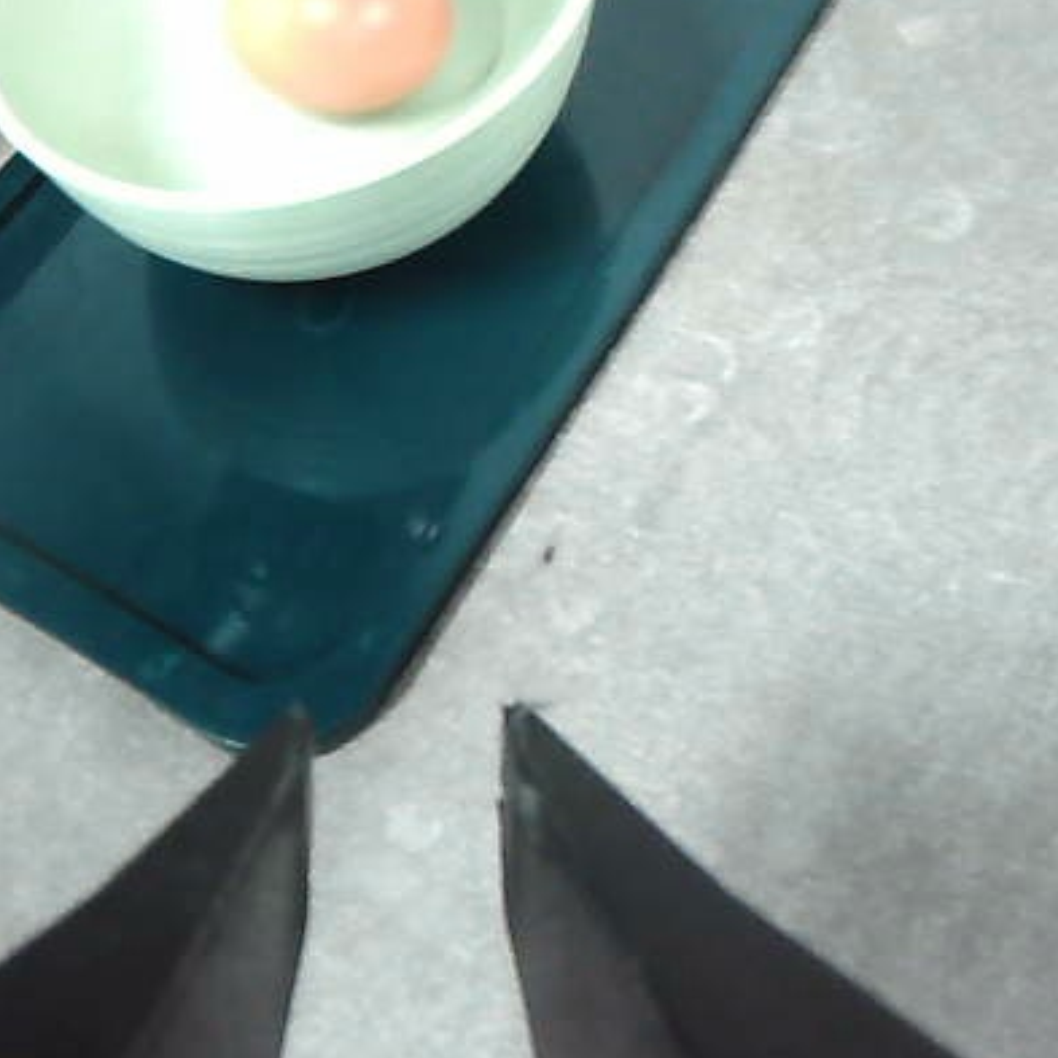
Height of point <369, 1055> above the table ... 0.0 cm.
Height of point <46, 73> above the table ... 4.9 cm.
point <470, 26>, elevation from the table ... 2.0 cm.
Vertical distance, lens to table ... 22.7 cm.
